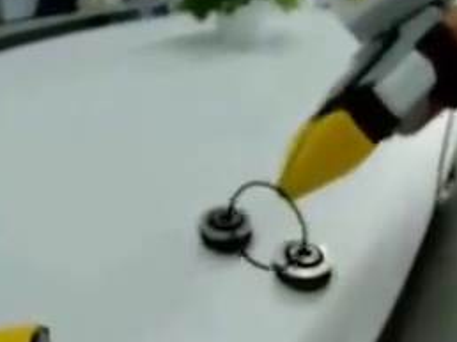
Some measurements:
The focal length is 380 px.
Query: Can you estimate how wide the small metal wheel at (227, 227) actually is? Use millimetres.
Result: 42 mm.
